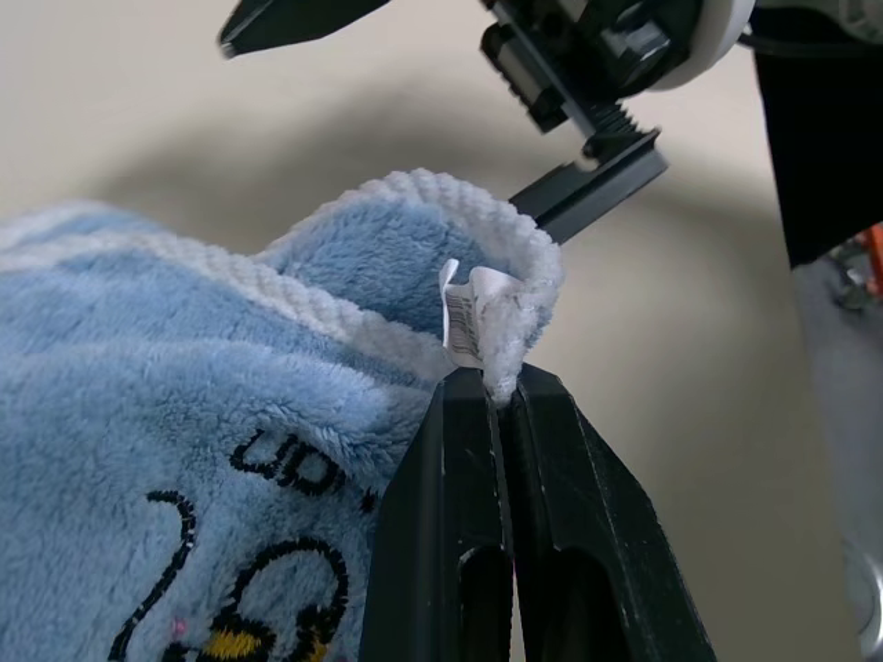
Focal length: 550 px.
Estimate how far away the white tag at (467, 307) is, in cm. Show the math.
True size ≈ 1.6 cm
Endpoints: (448, 349), (486, 268)
Size in pixels = √((486 − 448)² + (349 − 268)²) = 89 px
Depth = focal length × true size ÷ size in pixels = 550 × 1.6 ÷ 89 = 9.9 cm
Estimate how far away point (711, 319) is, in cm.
22.8
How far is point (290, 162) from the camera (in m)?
0.218
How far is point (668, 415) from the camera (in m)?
0.191
